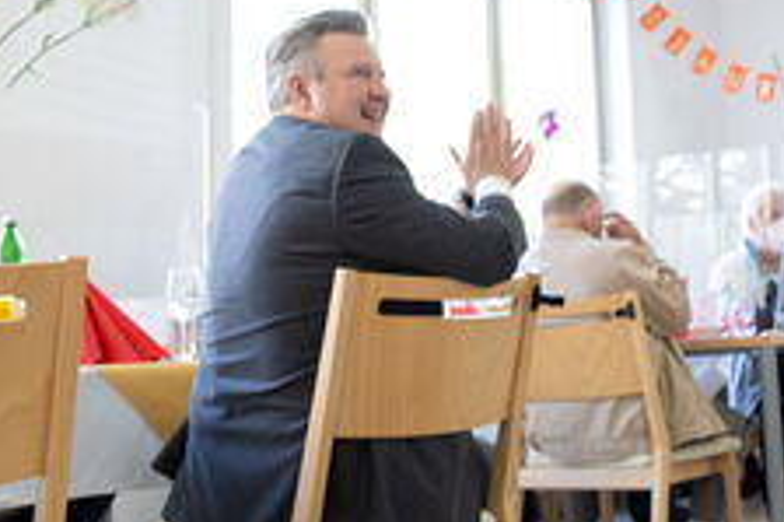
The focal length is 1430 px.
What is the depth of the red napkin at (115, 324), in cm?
253.7
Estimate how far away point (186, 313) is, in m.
2.900
